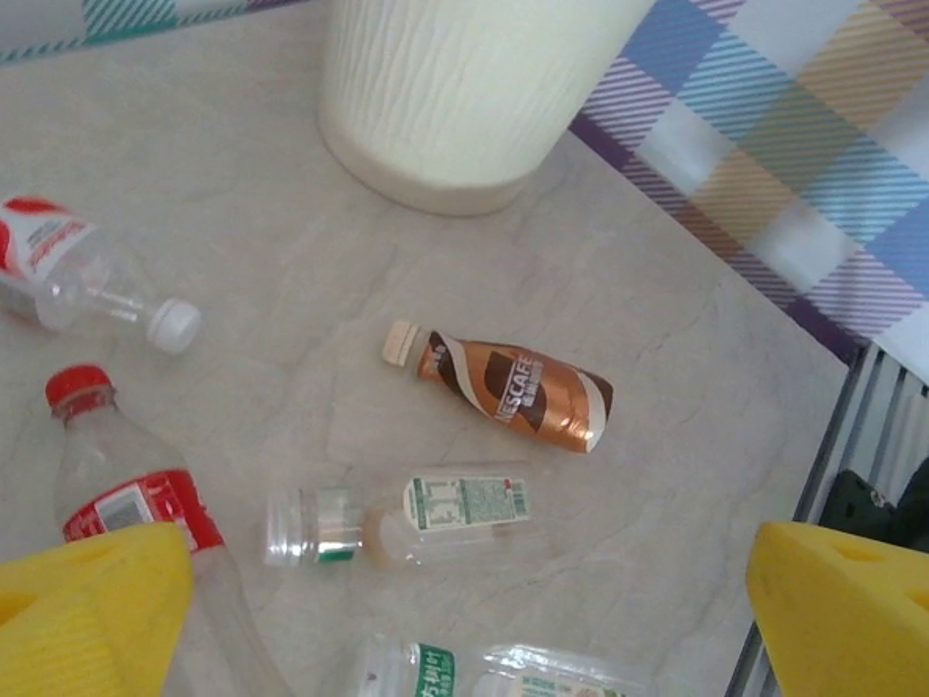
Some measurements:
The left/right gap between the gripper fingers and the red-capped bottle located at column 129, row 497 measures 15.9 cm to the left.
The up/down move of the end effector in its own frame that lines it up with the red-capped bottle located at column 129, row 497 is 12.8 cm down.
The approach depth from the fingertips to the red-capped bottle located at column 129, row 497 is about 15.5 cm.
